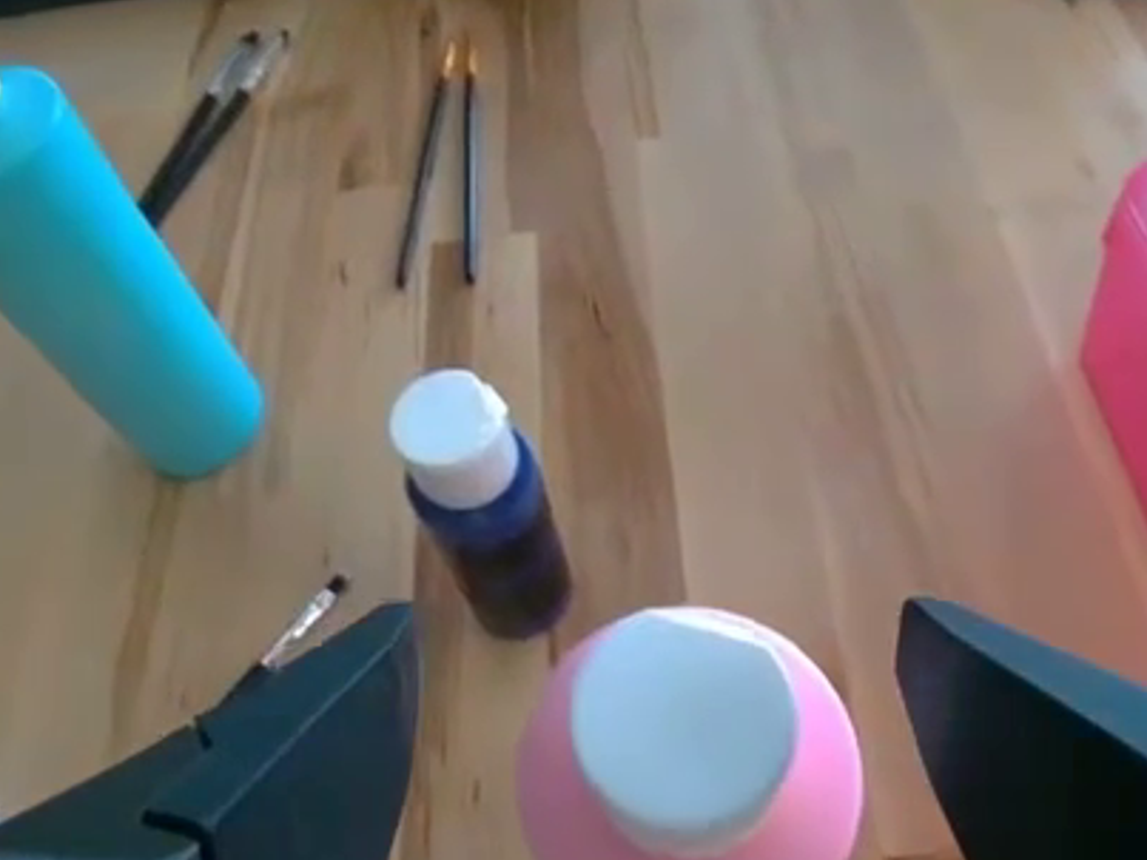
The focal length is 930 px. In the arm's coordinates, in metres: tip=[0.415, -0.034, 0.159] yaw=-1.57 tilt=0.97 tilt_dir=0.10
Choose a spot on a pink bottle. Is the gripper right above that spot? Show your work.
Pink bottle: pixel (690, 775)
Where the gripper would land: (682, 650)
Error right in the image ~ 0.000 m
Error up in the image ~ -0.015 m
Image right, in the arm's axes = (cos(yaw), sin(yaw)) = (cos(-1.57), sin(-1.57)) = (0.001, -1.000)
Image up, in the arm's axes = (-sin(yaw), cos(yaw)) = (1.000, 0.001)
Move = error right * image right + error up * image up = 0.000 * (0.001, -1.000) + (-0.015) * (1.000, 0.001) = (-0.015, 0.000) m
New position = tip + move = (0.415, -0.034) + (-0.015, 0.000) = (0.400, -0.034) m
Length of the move = sqrt((-0.015)**2 + 0.000**2) = 0.015 m
Lined up (within 0.02 m)? 0.015 < 0.02, so yes
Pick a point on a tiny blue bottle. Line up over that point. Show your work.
Tiny blue bottle: pixel (479, 502)
Where the gripper would land: (682, 650)
Error right in the image ~ -0.048 m
Error up in the image ~ 0.074 m
Image right, in the arm's axes = (cos(yaw), sin(yaw)) = (cos(-1.57), sin(-1.57)) = (0.001, -1.000)
Image up, in the arm's axes = (-sin(yaw), cos(yaw)) = (1.000, 0.001)
Move = error right * image right + error up * image up = -0.048 * (0.001, -1.000) + 0.074 * (1.000, 0.001) = (0.074, 0.048) m
New position = tip + move = (0.415, -0.034) + (0.074, 0.048) = (0.489, 0.014) m
Length of the move = sqrt(0.074**2 + 0.048**2) = 0.088 m
Already lined up (within 0.02 m)? 0.088 >= 0.02, so no
